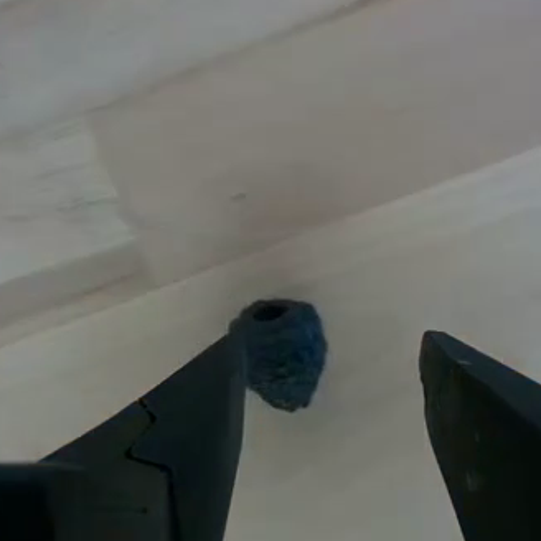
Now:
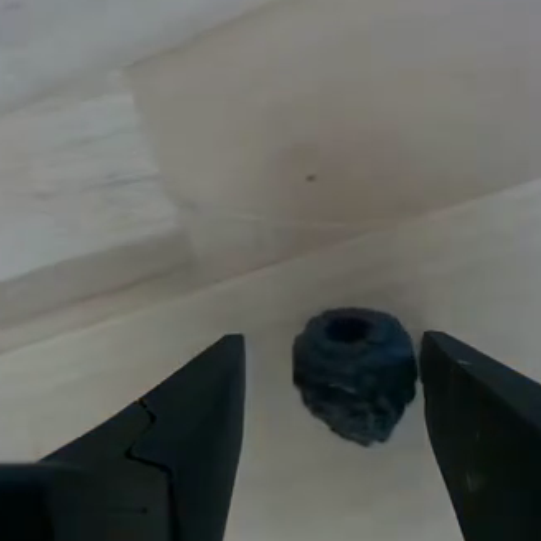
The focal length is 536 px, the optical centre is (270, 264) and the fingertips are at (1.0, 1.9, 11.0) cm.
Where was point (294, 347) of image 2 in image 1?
[228, 329]
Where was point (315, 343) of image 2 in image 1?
[244, 324]
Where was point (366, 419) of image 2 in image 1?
[290, 388]
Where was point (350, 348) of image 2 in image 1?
[268, 326]
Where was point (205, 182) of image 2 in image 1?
[154, 202]
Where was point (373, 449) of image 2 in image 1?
[297, 414]
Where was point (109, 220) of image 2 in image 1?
[74, 236]
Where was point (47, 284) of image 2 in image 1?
[20, 292]
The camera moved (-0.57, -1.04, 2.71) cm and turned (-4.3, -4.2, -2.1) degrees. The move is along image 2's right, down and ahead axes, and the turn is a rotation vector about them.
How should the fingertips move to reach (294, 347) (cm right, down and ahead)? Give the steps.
Same point in image 1: (228, 329)
Lens distortion: small
With the camera's turn undone = (228, 329) rotated by (4.3, 4.2, 2.1) degrees = (266, 287)
Disparity in y = 287 − 347 = -60 px
Pixels from centre = 287 − 264 = 23 px
Depth = (focal length × move down − pixels from centre × move ahead) ÷ disparity = (536 × (-1.04) − 23 × 2.71) ÷ (-60) = (-557.44 − 62.33) ÷ (-60) = -619.77 ÷ (-60) = 10.3 cm
Right of the camera = (x − centre x) × depth ÷ focal length = (294 − 270) × 10.3 ÷ 536 = 0.5 cm
Down from the camera = (y − centre y) × depth ÷ focal length = (347 − 264) × 10.3 ÷ 536 = 1.6 cm
Offset = (right, down, depth) − fingertips = (0.5, 1.6, 10.3) − (1.0, 1.9, 11.0) = (-0.5, -0.3, -0.7) cm
Between the fingers? yes
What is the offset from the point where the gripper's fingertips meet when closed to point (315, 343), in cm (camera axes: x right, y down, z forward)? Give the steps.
Same point in image 1: (244, 324)
Lens distortion: small
With the camera's turn undone = (244, 324) rotated by (4.3, 4.2, 2.1) degrees = (282, 283)
Disparity in y = 283 − 343 = -60 px
Pixels from centre = 283 − 264 = 19 px
Depth = (focal length × move down − pixels from centre × move ahead) ÷ disparity = (536 × (-1.04) − 19 × 2.71) ÷ (-60) = (-557.44 − 51.49) ÷ (-60) = -608.93 ÷ (-60) = 10.1 cm
Right of the camera = (x − centre x) × depth ÷ focal length = (315 − 270) × 10.1 ÷ 536 = 0.8 cm
Down from the camera = (y − centre y) × depth ÷ focal length = (343 − 264) × 10.1 ÷ 536 = 1.5 cm
Offset = (right, down, depth) − fingertips = (0.8, 1.5, 10.1) − (1.0, 1.9, 11.0) = (-0.2, -0.4, -0.9) cm
Between the fingers? yes
